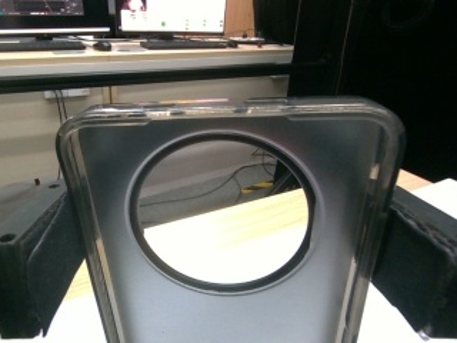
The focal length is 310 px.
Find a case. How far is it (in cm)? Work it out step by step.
Location: (333, 139)
Endpoints: (80, 225), (383, 219)
Span in pixels = sqrt((383 - 80)**2 + (225 - 219)**2) = 303 px
Physical span ~ 7.7 cm
Distance = focal length * physical span / span in pixels = 310 * 7.7 / 303 = 7.9 cm
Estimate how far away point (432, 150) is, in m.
1.232
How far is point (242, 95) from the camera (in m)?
1.683
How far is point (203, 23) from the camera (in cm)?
170.7
